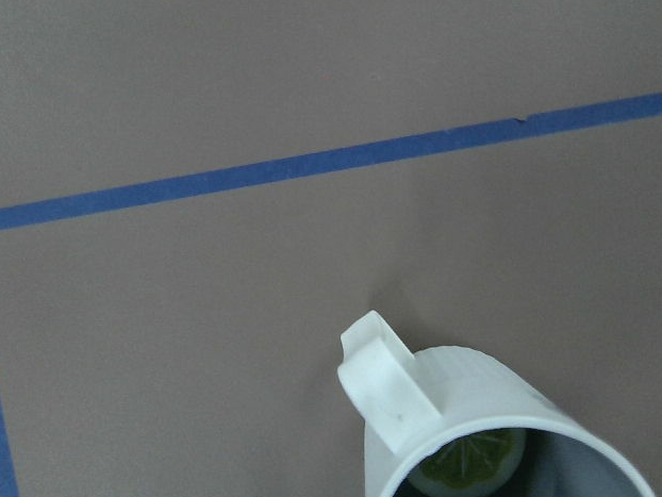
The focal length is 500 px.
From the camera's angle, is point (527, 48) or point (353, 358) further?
point (527, 48)

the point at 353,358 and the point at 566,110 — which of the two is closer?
the point at 353,358

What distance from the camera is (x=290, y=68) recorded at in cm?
22.6

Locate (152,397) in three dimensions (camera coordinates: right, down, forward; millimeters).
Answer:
(-84, 71, 235)

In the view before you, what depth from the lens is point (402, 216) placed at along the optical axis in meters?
0.23

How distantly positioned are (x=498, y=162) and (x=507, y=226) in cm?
2.9

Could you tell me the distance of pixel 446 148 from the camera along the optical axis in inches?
8.84

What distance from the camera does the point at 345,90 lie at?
22.5 cm

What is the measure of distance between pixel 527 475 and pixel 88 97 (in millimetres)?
258

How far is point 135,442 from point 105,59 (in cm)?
18.0

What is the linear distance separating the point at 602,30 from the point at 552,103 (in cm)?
3.9

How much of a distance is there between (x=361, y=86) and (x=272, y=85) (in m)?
0.04

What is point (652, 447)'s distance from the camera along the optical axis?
0.23m

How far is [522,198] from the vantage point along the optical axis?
8.82 inches

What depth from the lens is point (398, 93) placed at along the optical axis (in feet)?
0.74

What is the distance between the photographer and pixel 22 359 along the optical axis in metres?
0.24

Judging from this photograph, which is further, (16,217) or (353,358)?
(16,217)

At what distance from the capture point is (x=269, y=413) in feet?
0.76

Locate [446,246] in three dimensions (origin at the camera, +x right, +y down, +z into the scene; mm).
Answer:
(53, -1, 226)

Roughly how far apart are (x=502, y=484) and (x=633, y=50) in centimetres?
20.0

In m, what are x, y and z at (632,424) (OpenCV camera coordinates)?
(0.139, 0.081, 0.226)
